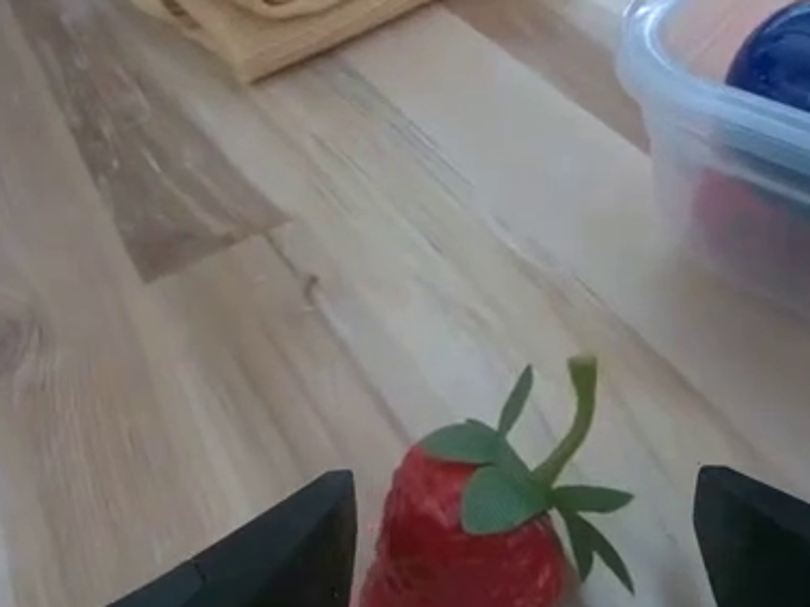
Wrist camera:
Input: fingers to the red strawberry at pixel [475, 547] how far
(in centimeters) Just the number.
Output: 1.4
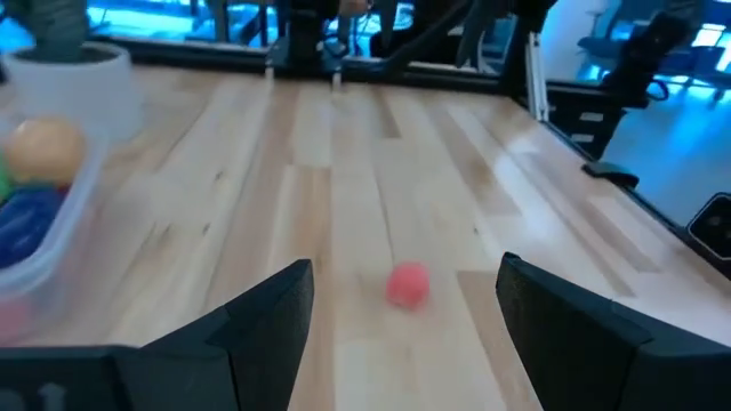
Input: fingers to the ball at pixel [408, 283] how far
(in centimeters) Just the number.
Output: 12.7
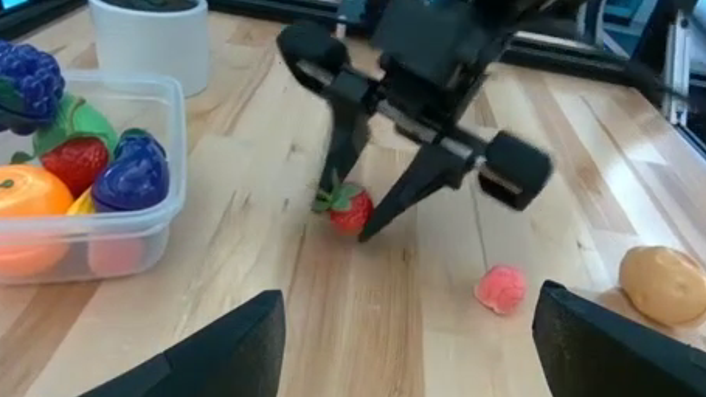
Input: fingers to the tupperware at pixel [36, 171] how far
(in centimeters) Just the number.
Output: 23.0
